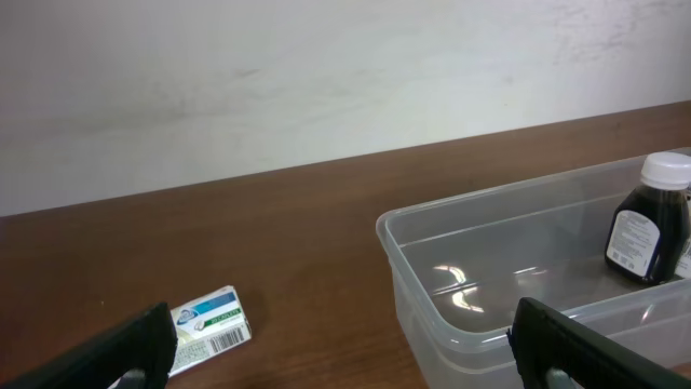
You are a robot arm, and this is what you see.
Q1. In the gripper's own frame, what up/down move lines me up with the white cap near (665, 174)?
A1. Down 0.032 meters

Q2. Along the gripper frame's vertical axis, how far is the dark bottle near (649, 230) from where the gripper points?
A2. Down 0.080 meters

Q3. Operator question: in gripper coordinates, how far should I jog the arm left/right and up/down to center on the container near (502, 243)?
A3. Right 0.141 meters, down 0.106 meters

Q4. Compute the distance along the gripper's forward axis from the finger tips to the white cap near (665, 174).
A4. 0.179 meters

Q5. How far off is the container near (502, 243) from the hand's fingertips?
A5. 0.264 meters

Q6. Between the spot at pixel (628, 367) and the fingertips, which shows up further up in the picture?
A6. The fingertips

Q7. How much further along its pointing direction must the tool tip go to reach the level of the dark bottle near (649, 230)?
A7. 0.174 meters

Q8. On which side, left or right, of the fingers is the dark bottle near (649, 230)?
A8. Right

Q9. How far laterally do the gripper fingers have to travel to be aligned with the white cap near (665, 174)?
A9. Right 0.248 meters

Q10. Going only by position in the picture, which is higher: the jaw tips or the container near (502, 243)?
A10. The container near (502, 243)

